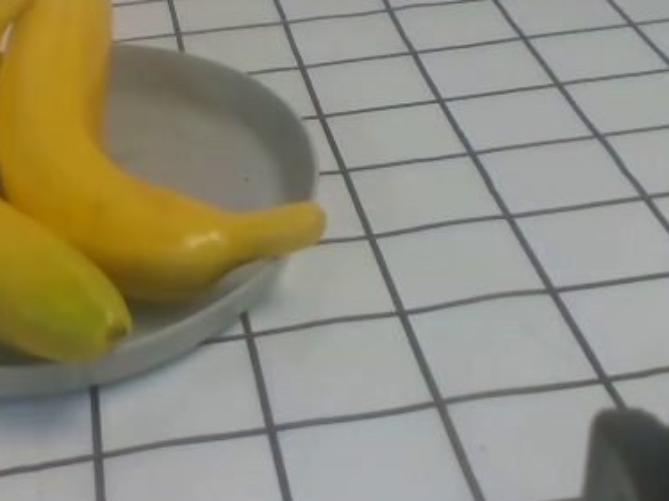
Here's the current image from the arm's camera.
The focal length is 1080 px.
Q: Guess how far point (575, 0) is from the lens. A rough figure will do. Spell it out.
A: fifty centimetres
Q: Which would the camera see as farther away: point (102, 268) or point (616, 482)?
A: point (102, 268)
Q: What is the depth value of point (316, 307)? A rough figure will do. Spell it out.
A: thirty-four centimetres
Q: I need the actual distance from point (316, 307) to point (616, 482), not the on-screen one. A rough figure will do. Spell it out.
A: twenty-four centimetres
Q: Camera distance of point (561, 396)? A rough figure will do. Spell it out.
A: thirty-one centimetres
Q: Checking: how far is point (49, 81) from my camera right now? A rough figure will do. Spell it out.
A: thirty-six centimetres
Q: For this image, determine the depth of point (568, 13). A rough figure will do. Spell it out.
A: forty-nine centimetres
